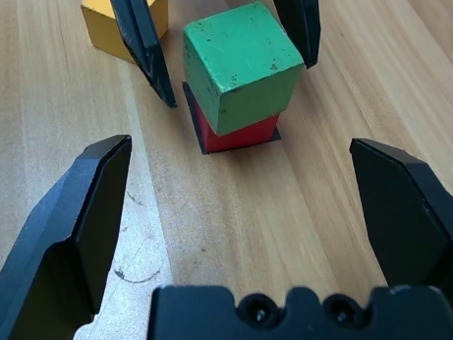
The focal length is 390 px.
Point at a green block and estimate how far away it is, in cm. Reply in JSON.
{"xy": [244, 65], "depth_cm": 16.2}
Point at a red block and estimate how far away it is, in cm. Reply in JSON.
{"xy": [256, 134], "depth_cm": 22.0}
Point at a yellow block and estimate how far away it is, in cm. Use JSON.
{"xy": [97, 9], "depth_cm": 22.9}
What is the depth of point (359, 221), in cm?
21.2
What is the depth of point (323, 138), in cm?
23.6
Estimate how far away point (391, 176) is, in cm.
10.3
